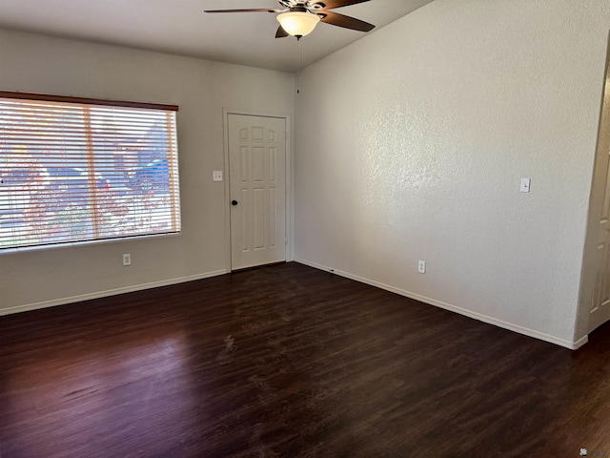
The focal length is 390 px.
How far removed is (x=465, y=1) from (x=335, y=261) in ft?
9.96

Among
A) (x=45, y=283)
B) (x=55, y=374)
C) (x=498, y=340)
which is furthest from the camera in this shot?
(x=45, y=283)

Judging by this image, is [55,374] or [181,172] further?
[181,172]

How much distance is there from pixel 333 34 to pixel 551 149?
93.9 inches

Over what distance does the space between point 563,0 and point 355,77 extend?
2.07 m

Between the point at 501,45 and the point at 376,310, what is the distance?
248cm

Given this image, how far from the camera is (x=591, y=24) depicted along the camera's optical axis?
8.48 ft

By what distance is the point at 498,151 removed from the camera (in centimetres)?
316

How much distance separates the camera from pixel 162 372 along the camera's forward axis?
8.43ft

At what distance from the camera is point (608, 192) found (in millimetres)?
2930

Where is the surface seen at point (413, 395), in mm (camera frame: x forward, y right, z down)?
(2309, 647, 995)

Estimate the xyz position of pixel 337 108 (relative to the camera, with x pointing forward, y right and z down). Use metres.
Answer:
(4.61, 0.39, -1.44)

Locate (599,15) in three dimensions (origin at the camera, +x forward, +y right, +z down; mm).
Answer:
(2547, 1947, -1406)

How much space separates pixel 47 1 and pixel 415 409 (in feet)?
12.5

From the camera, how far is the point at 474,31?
10.6 feet

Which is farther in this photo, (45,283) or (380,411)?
(45,283)

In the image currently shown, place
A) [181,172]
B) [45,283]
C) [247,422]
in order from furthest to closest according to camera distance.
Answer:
[181,172]
[45,283]
[247,422]

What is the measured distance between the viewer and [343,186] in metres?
4.67

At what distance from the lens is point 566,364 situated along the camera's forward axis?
105 inches

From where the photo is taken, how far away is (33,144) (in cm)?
346

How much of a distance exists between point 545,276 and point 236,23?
3372mm

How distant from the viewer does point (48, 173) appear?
3547 millimetres

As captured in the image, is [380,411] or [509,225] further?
[509,225]
